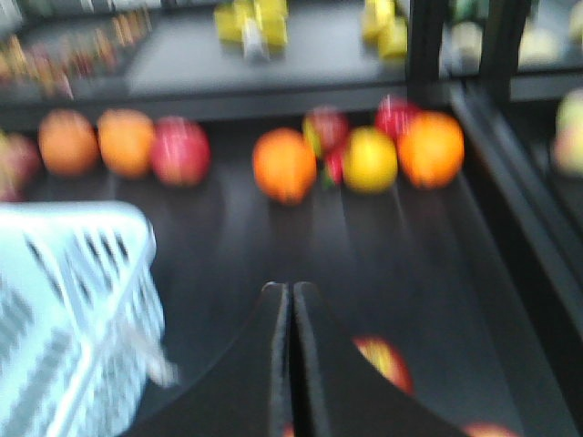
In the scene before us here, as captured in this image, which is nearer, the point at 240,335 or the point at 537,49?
the point at 240,335

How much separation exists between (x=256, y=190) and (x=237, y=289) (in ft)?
0.662

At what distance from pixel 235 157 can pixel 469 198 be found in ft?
1.279

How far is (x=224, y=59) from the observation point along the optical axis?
115.8cm

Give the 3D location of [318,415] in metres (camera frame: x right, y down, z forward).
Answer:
(0.003, 0.030, 0.064)

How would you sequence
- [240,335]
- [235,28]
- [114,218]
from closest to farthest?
1. [240,335]
2. [114,218]
3. [235,28]

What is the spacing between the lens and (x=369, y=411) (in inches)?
2.58

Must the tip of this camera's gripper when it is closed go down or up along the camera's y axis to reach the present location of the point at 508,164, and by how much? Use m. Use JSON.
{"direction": "up", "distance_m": 0.084}

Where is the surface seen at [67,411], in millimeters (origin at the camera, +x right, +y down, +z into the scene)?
(-150, 137, 302)

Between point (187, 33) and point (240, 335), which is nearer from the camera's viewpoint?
point (240, 335)

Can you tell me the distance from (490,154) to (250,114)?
0.389m

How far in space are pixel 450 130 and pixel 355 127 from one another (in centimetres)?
18.4

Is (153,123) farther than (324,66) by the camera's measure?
No

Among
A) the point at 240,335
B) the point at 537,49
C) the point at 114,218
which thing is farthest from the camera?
the point at 537,49

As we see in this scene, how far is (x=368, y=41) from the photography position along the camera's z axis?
111.3cm

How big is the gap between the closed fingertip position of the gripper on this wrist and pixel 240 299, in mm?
435

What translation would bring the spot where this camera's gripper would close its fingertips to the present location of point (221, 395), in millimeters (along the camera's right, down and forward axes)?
(-11, -1, -51)

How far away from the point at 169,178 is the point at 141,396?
1.126 feet

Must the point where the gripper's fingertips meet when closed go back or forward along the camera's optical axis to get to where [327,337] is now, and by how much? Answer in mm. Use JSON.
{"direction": "back", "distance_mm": 31}

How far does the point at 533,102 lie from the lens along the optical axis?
0.747 m

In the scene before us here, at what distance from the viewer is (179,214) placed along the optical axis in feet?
2.232

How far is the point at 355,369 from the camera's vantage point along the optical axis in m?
0.079

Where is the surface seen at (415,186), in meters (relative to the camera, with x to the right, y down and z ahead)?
(0.181, -0.028, 0.682)

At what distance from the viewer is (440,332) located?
0.487 metres

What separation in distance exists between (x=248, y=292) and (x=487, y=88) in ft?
1.737

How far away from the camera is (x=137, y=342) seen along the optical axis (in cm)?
33.6

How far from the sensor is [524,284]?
504 millimetres
